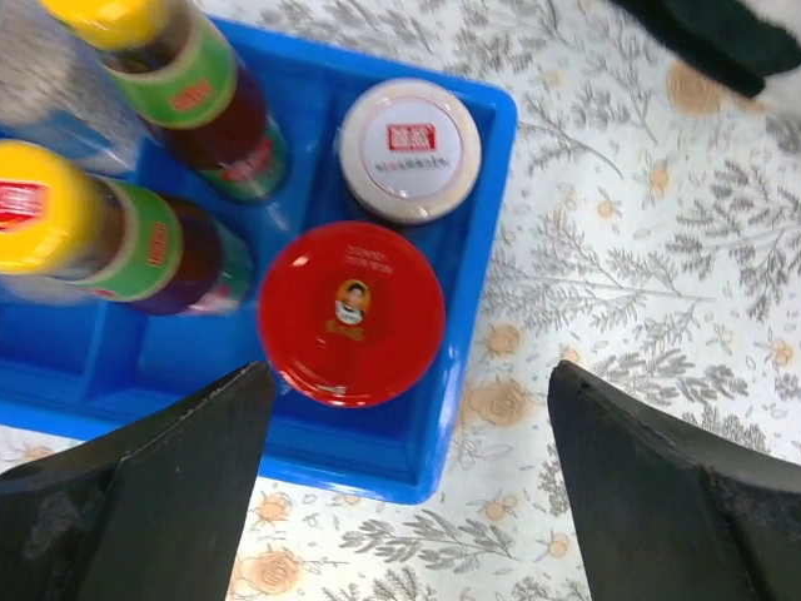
How far forward until the jaws are level with the cap near (20, 209)?

Close to 19 mm.

How far forward until the jaws are level with the red lid?

Close to 39 mm.

How far forward until the jaws are level with the white-lidded jar near (411, 147)?

Close to 121 mm.

Where does the cap near (20, 209) sit laterally compared with the fingertips?

Approximately 93 mm to the left.

